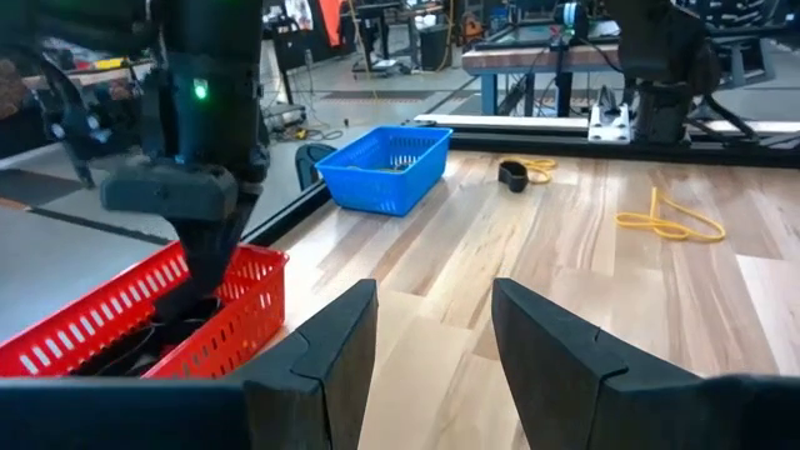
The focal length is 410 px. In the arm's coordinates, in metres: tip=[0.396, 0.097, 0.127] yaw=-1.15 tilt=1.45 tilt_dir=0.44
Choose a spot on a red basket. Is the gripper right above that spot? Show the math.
Red basket: at (70, 336)
Where the gripper would land: below the picture
Error right in the picture ≈ -0.241 m
Error up in the picture ≈ 0.111 m
Picture right, in the arm's axes = (cos(yaw), sin(yaw)) = (cos(-1.15), sin(-1.15)) = (0.408, -0.913)
Picture up, in the arm's axes = (-sin(yaw), cos(yaw)) = (0.913, 0.408)
Move = error right · picture right + error up · picture up = -0.241 · (0.408, -0.913) + 0.111 · (0.913, 0.408) = (0.003, 0.265) m
Target = tip + move = (0.396, 0.097) + (0.003, 0.265) = (0.399, 0.362) m
Distance to move = √(0.003² + 0.265²) = 0.265 m
Lined up (within 0.02 m)? 0.265 ≥ 0.02, so no
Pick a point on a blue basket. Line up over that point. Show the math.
Blue basket: at (370, 189)
Where the gripper would land: below the picture
Error right in the picture ≈ -0.057 m
Error up in the picture ≈ 0.317 m
Picture right, in the arm's axes = (cos(yaw), sin(yaw)) = (cos(-1.15), sin(-1.15)) = (0.408, -0.913)
Picture up, in the arm's axes = (-sin(yaw), cos(yaw)) = (0.913, 0.408)
Move = error right · picture right + error up · picture up = -0.057 · (0.408, -0.913) + 0.317 · (0.913, 0.408) = (0.266, 0.181) m
Target = tip + move = (0.396, 0.097) + (0.266, 0.181) = (0.662, 0.278) m
Distance to move = √(0.266² + 0.181²) = 0.322 m
Lined up before moving (within 0.02 m)? 0.322 ≥ 0.02, so no
